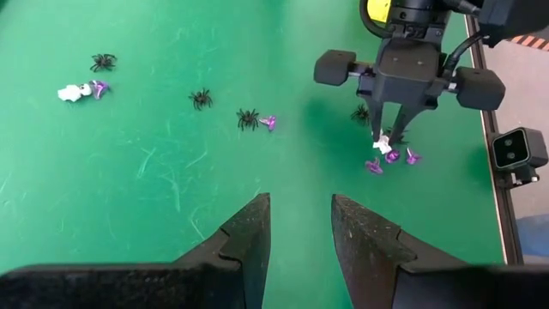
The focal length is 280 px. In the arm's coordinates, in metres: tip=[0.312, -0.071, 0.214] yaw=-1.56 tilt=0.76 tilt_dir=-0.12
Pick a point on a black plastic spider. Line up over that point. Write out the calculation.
Black plastic spider: at (249, 121)
Going straight down, the gripper lands at: (264, 250)
Offset right in the picture: about -0.022 m
Offset up in the picture: about 0.158 m
Picture right, in the arm's axes = (cos(yaw), sin(yaw)) = (cos(-1.56), sin(-1.56)) = (0.011, -1.000)
Picture up, in the arm's axes = (-sin(yaw), cos(yaw)) = (1.000, 0.011)
Move = offset right * picture right + offset up * picture up = -0.022 * (0.011, -1.000) + 0.158 * (1.000, 0.011) = (0.158, 0.024) m
Goal = tip + move = (0.312, -0.071) + (0.158, 0.024) = (0.470, -0.047) m
Length of the move = sqrt(0.158^2 + 0.024^2) = 0.160 m
Already lined up (within 0.02 m)? 0.160 >= 0.02, so no
